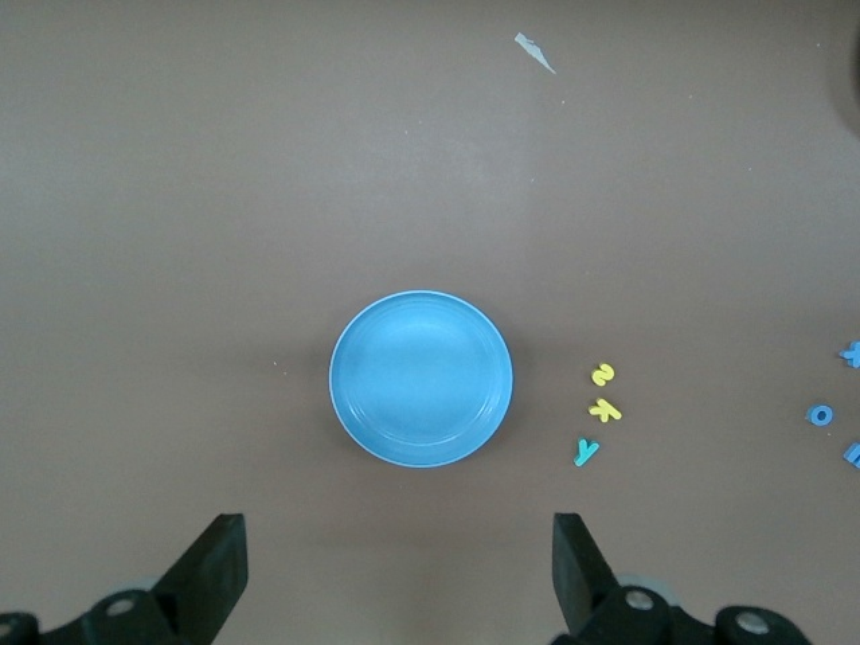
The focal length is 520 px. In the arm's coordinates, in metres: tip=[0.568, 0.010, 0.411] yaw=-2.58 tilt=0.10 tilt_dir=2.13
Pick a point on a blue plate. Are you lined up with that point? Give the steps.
Blue plate: at (422, 372)
Where the gripper would land: (424, 313)
Error right in the image ≈ -0.003 m
Error up in the image ≈ -0.067 m
Image right, in the arm's axes = (cos(yaw), sin(yaw)) = (cos(-2.58), sin(-2.58)) = (-0.846, -0.533)
Image up, in the arm's axes = (-sin(yaw), cos(yaw)) = (0.533, -0.846)
Move = error right × image right + error up × image up = -0.003 × (-0.846, -0.533) + (-0.067) × (0.533, -0.846) = (-0.033, 0.058) m
Goal = tip + move = (0.568, 0.010) + (-0.033, 0.058) = (0.535, 0.068) m
Distance to move = √((-0.033)² + 0.058²) = 0.067 m
Lined up (within 0.02 m)? 0.067 ≥ 0.02, so no
